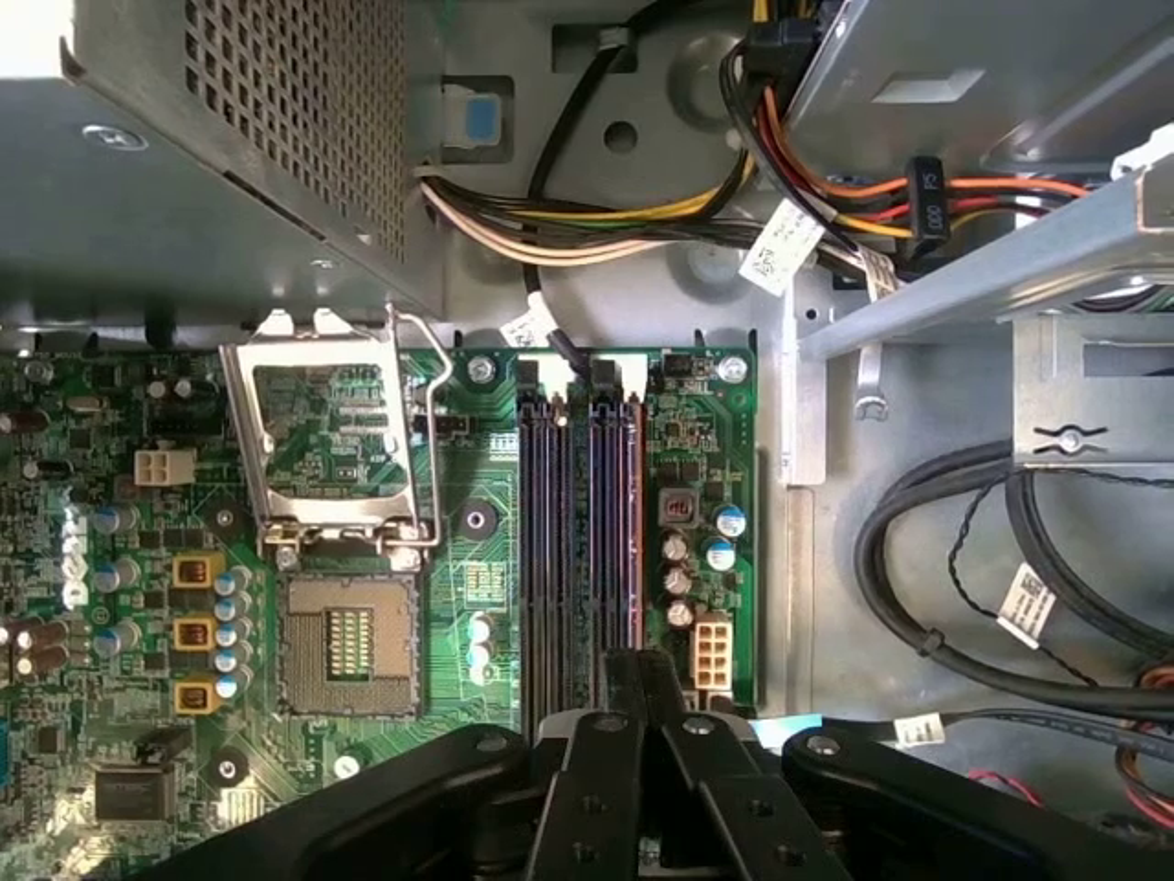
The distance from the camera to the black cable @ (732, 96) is 153 mm.
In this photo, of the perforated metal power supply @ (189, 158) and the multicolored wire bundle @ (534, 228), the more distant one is the multicolored wire bundle.
